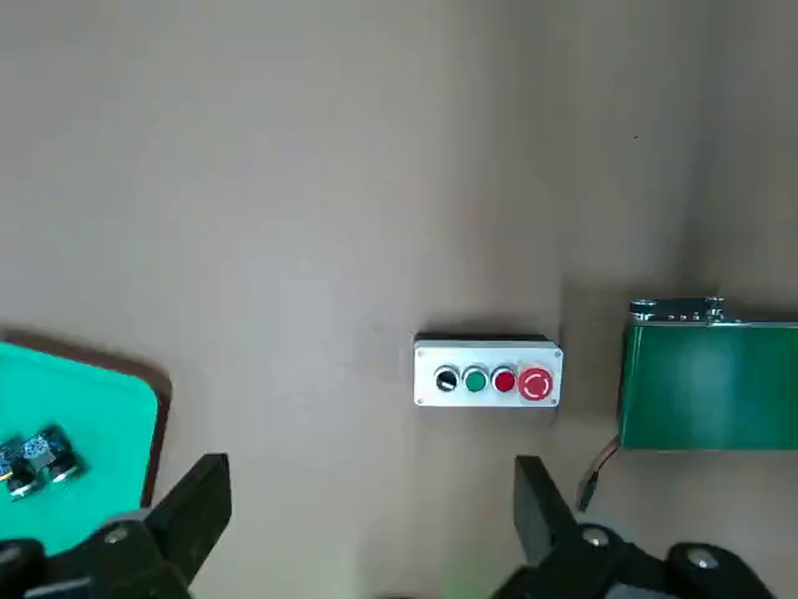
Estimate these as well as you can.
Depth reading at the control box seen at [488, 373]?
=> 55.6 cm.
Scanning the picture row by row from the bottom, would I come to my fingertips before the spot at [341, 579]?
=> No.
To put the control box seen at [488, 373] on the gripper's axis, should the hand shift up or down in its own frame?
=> Down.
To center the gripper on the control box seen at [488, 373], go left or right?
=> Right.
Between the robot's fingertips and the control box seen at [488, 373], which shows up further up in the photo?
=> The control box seen at [488, 373].
